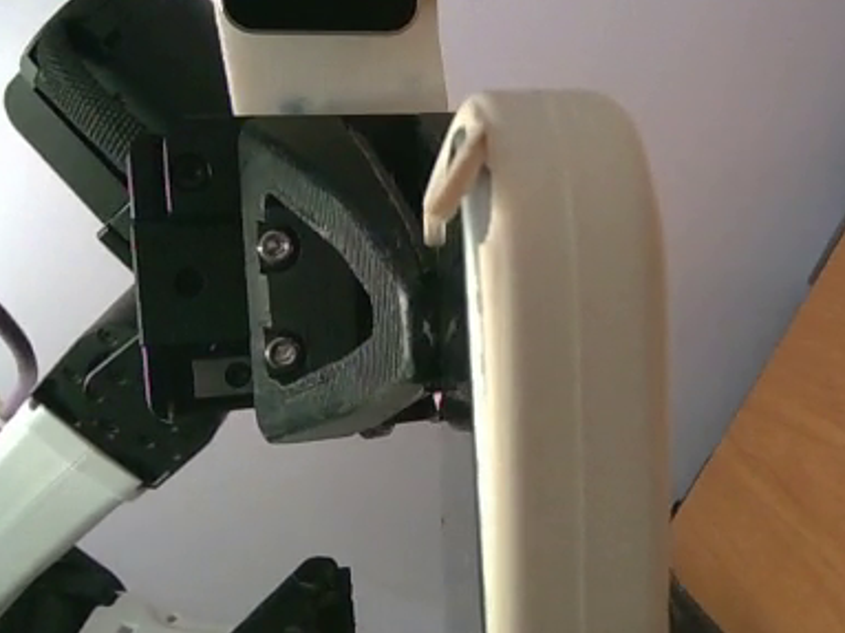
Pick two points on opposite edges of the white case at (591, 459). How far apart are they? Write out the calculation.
Physical span ≈ 1.4 cm
Edge pixels: (480, 471), (667, 451)
Span in pixels = √((667 - 480)² + (471 - 451)²) = 188 px
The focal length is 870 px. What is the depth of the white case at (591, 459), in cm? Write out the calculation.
Depth = focal length × physical span / span in pixels = 870 × 1.4 / 188 = 6.5 cm
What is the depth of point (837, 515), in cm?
46.9
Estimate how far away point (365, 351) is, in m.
0.136
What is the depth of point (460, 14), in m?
0.670
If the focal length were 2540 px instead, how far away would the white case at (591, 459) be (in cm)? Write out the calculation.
Depth = focal length × physical span / span in pixels = 2540 × 1.4 / 188 = 18.9 cm
